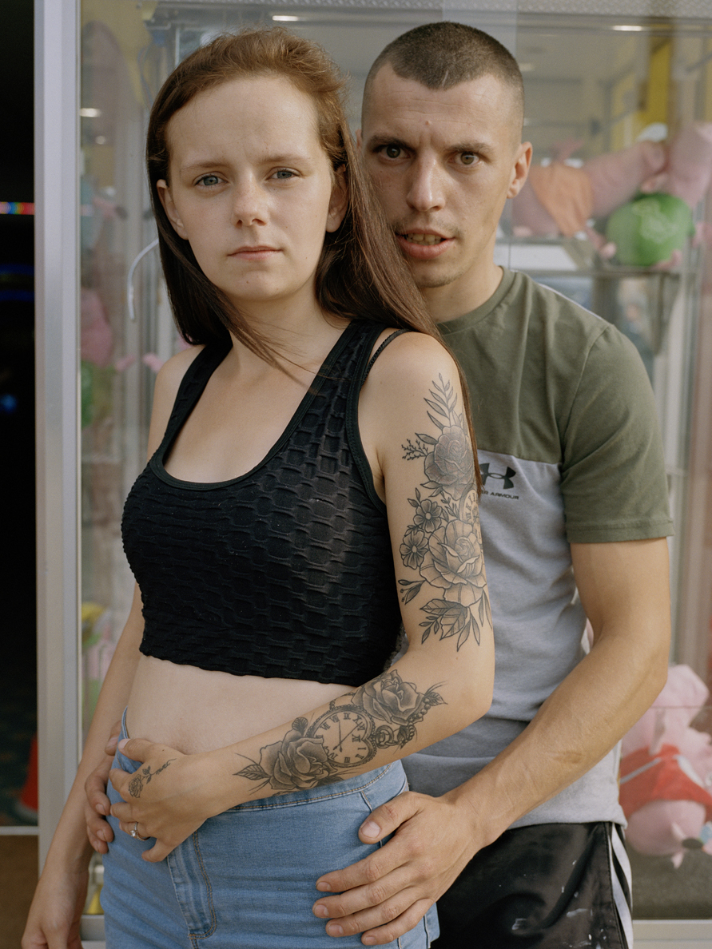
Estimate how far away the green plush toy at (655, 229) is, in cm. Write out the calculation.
Opposite edges: (606, 229), (694, 229)
True size ≈ 19.0 cm
Size in pixels = 694 - 606 = 88 px
Focal length ≈ 980 px
Distance from the camera = focal length · true size / size in pixels = 980 · 19.0 / 88 = 211.6 cm
